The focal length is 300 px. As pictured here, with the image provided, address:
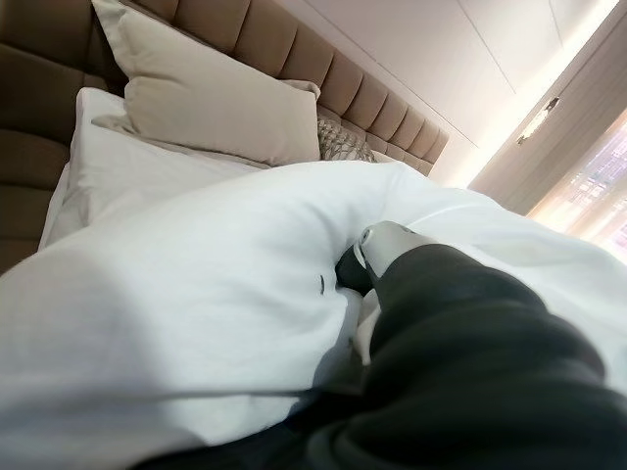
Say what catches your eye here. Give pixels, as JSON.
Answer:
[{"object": "bunched duvet", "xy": [196, 283]}]

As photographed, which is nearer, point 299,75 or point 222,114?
point 222,114

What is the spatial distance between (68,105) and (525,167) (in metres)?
2.788

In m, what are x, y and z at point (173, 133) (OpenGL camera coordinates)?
(-0.329, 0.252, -0.720)

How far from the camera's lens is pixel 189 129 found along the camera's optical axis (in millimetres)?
742

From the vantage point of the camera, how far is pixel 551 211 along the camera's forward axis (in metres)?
2.331

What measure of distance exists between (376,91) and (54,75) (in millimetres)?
1148

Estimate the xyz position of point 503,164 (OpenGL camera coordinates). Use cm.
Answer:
(152.9, 60.3, -243.0)

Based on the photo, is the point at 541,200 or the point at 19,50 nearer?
the point at 19,50

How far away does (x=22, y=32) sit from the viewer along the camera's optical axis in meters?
0.701

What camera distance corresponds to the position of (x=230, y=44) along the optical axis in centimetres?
97.2

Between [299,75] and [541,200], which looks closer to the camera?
[299,75]

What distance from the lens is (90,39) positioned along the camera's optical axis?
77.2 cm

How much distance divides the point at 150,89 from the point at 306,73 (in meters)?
0.615

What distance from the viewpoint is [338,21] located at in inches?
48.99

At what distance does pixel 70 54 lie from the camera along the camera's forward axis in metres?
0.764

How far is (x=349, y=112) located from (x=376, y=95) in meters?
0.162

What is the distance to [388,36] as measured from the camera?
139.5 centimetres
